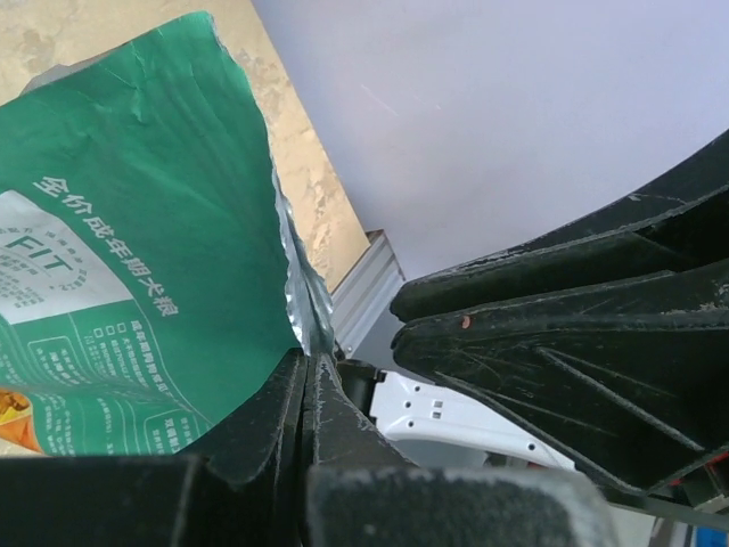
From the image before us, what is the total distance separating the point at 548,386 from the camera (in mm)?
136

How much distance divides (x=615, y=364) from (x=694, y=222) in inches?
1.75

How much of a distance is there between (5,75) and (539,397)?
1.535 feet

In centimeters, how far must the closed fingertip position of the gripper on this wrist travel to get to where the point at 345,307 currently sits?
56.2

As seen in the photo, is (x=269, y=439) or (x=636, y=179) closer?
(x=269, y=439)

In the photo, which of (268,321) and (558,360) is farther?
(268,321)

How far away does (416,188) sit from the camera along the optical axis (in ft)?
2.303

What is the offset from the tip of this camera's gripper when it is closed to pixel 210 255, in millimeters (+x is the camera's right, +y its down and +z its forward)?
(-35, -32, 16)

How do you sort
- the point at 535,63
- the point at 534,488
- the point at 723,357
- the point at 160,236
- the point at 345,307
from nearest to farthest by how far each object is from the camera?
the point at 534,488
the point at 723,357
the point at 160,236
the point at 535,63
the point at 345,307

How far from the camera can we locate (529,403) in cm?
14.1

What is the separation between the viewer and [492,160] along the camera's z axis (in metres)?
0.624

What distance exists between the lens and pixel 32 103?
0.163m

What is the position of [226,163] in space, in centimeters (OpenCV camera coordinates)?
(-4.3, -3.4, 14.7)

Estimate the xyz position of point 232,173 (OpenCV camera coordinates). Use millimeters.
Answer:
(-41, -31, 148)

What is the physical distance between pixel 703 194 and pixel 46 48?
1.621 ft

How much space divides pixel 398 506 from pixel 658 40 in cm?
56.7

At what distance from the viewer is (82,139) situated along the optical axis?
160 mm

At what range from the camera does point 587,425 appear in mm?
143

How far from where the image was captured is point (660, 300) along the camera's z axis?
0.119 m

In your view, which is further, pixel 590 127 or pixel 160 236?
pixel 590 127

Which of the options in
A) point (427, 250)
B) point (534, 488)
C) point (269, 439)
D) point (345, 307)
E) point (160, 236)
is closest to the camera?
point (534, 488)

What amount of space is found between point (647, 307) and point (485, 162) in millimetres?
539

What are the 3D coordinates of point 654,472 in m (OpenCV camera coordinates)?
(0.079, 0.055, 0.138)

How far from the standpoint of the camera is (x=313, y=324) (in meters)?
0.147

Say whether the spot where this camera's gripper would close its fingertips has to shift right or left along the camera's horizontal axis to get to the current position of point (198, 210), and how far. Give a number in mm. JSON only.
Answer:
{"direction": "left", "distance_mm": 37}

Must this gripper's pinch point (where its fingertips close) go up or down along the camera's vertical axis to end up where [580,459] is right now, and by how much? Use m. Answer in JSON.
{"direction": "down", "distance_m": 0.028}

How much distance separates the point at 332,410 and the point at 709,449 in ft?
0.329
